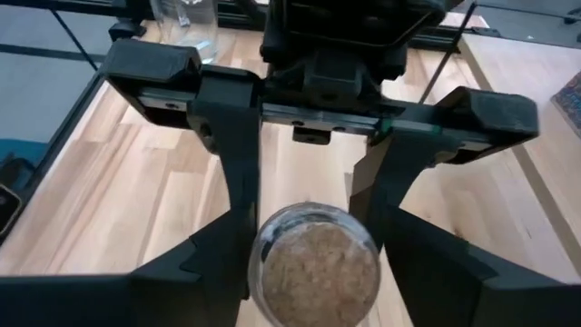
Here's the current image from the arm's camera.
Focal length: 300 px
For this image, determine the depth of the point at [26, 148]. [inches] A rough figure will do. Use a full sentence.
Looking through the camera, the point at [26, 148] is about 14 inches away.
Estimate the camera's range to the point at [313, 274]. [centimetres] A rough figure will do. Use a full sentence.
Looking through the camera, the point at [313, 274] is about 8 centimetres away.
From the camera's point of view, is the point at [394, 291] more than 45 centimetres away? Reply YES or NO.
NO
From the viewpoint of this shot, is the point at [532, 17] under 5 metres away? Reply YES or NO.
YES
